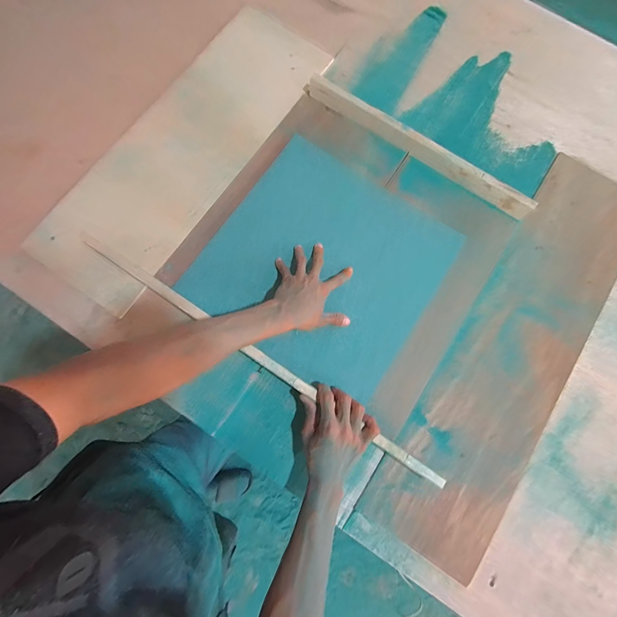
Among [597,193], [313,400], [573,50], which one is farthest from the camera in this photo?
[573,50]

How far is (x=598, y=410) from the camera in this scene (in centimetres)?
57.2

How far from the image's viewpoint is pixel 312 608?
14.61 inches

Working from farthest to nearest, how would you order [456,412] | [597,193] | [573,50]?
[573,50] > [597,193] > [456,412]

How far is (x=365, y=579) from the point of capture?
3.936 ft

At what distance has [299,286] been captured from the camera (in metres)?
0.501

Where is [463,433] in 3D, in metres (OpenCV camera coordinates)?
(0.272, 0.220, 0.544)

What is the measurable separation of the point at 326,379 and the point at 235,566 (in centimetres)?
109.3

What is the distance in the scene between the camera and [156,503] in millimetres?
471

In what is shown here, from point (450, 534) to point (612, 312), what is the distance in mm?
517

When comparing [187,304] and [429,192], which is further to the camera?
[429,192]

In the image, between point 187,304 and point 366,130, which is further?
point 366,130

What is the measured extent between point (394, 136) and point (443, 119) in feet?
0.477

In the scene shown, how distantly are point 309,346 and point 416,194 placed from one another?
381 millimetres

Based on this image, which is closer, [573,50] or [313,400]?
[313,400]

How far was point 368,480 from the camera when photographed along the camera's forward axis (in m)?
0.528

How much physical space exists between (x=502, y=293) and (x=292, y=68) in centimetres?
64.6

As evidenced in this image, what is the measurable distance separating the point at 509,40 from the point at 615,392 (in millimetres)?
787

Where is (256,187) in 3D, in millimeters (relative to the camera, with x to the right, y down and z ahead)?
(-102, -235, 601)

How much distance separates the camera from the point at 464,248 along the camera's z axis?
1.959 ft

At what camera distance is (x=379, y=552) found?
50.9 cm

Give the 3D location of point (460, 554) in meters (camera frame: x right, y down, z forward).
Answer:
(0.248, 0.402, 0.505)

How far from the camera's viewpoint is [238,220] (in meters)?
0.592
